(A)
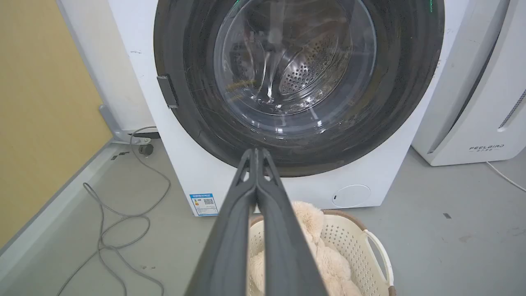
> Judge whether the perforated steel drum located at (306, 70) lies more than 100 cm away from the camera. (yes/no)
No
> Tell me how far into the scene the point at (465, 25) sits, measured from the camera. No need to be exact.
56 cm, roughly.
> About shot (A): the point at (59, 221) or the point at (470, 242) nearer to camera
The point at (470, 242), it seems.
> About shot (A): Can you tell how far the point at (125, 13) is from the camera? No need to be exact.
About 32 cm.
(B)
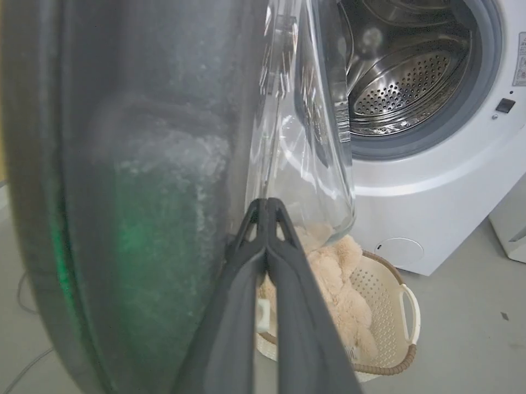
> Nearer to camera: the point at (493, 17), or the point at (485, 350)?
The nearer one is the point at (493, 17).
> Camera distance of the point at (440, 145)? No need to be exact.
Roughly 49 cm.
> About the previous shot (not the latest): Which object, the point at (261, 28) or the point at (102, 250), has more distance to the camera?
The point at (102, 250) sits farther back.
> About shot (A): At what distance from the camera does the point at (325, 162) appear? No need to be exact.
About 46 cm.
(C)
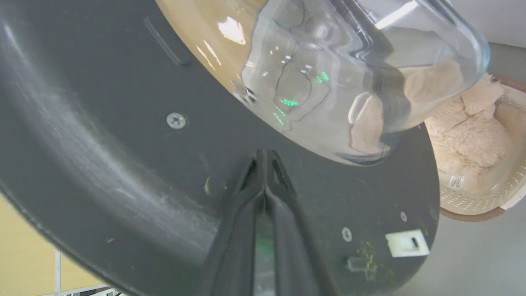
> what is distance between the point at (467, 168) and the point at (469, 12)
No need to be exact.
Roughly 27 cm in a straight line.
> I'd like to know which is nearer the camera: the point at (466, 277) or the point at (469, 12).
The point at (469, 12) is the nearer one.
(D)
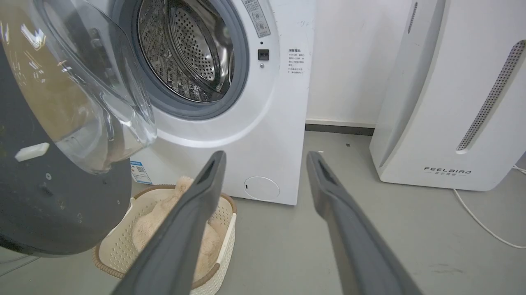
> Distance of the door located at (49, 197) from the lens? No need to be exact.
Roughly 18 cm from the viewpoint.
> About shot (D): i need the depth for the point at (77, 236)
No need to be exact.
It's roughly 21 cm from the lens.
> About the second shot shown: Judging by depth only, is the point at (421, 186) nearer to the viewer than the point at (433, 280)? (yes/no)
Yes
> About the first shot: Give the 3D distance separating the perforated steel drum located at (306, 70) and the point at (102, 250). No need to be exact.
Looks like 80 cm.
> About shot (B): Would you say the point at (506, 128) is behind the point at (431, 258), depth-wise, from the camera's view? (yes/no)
No
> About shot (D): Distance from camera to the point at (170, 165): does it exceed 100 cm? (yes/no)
No
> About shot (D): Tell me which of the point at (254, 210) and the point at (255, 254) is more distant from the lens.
The point at (254, 210), by depth.
